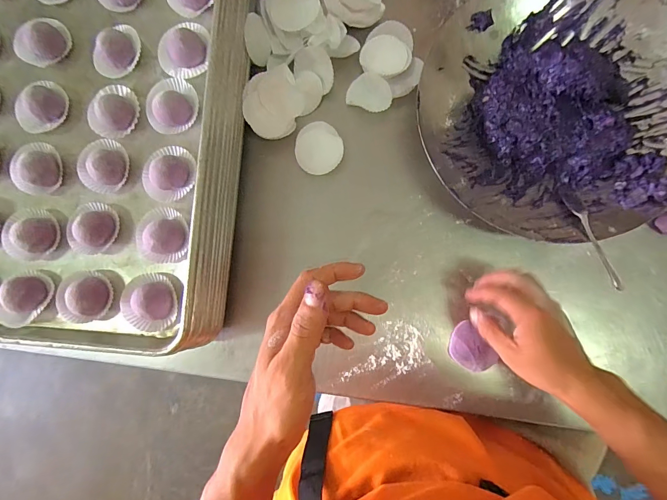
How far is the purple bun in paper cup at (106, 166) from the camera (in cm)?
39.3
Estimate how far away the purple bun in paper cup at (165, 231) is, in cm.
38.2
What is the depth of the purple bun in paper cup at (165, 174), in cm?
38.6
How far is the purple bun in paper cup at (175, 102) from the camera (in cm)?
39.4
